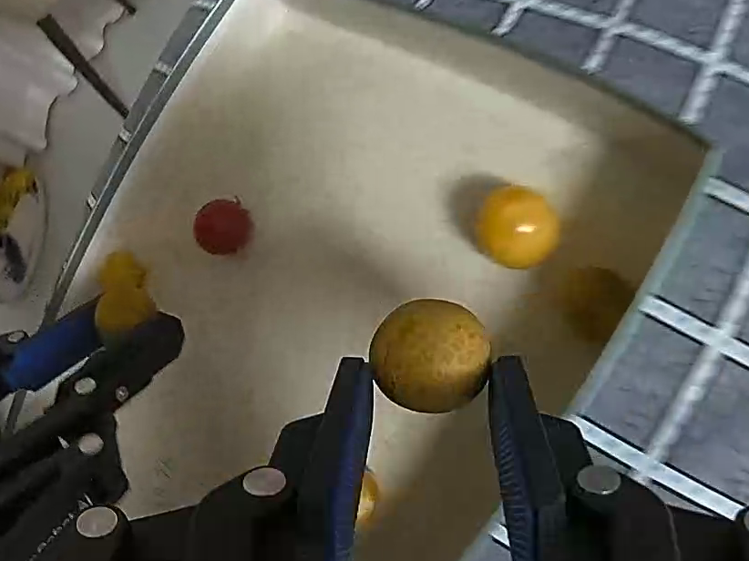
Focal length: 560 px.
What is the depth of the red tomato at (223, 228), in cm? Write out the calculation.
True size ≈ 2.2 cm
Opposite edges: (223, 198), (223, 255)
Size in the image = 255 - 198 = 57 px
Distance = focal length × true size / size in the image = 560 × 2.2 / 57 = 21.6 cm
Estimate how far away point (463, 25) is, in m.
0.17
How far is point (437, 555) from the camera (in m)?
0.16
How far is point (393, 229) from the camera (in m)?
0.20
